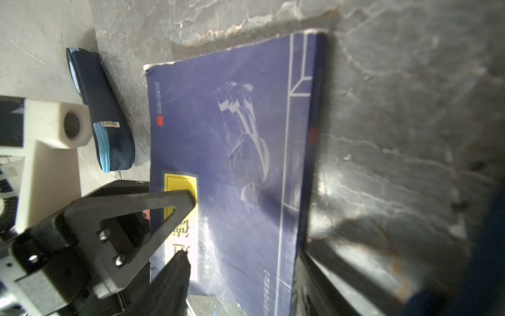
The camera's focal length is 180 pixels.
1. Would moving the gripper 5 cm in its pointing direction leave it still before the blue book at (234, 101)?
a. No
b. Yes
a
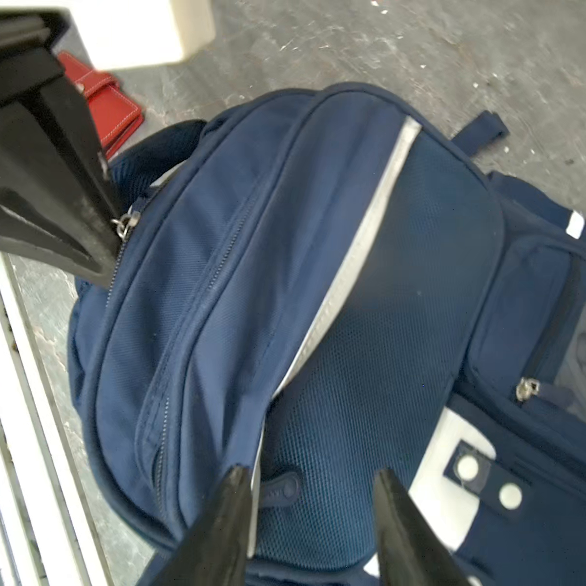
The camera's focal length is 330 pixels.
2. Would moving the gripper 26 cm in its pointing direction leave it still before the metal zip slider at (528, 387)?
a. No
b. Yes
a
